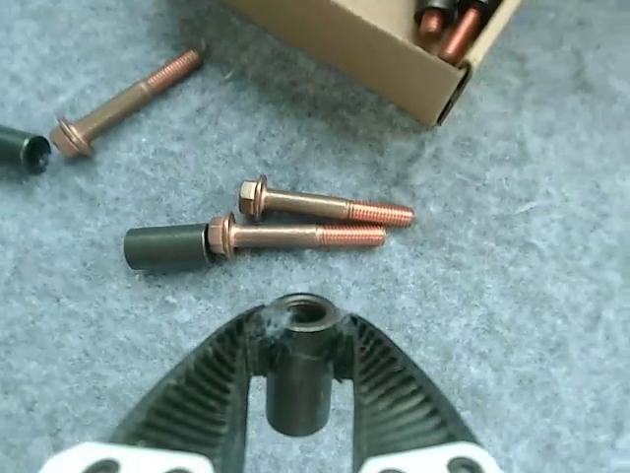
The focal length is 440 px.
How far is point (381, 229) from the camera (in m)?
0.19
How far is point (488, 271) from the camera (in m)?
0.19
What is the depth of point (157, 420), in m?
0.08
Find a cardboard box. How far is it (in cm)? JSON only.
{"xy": [364, 36], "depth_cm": 16.7}
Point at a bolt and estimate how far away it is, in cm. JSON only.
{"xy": [257, 197], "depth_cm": 18.4}
